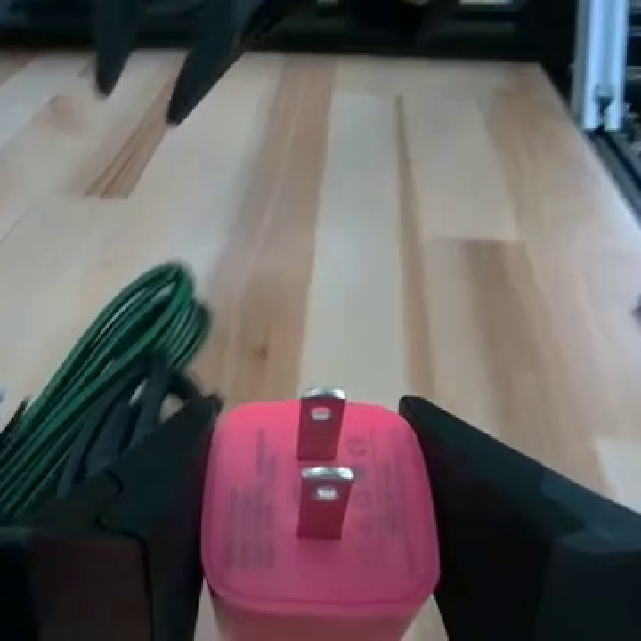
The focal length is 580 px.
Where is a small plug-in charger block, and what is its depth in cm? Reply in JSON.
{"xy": [317, 515], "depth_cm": 7.8}
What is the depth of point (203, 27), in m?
0.193
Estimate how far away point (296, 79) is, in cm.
39.4
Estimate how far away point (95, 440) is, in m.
0.142
